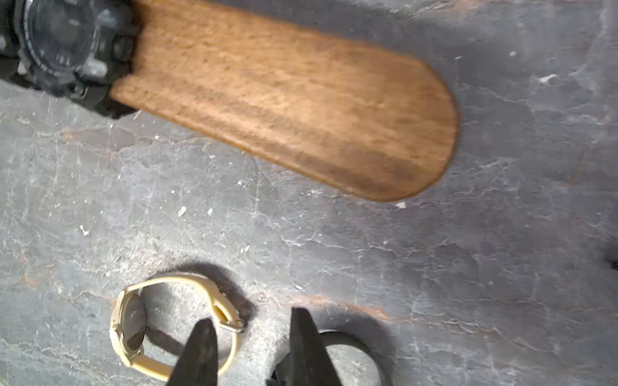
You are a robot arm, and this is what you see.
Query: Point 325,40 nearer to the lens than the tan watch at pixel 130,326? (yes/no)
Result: Yes.
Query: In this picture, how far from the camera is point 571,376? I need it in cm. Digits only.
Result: 20.0
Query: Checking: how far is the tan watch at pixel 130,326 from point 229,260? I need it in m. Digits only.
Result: 0.067
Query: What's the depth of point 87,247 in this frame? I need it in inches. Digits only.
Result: 8.6
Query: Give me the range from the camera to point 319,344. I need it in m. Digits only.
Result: 0.092
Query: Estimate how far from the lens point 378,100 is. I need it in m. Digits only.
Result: 0.120
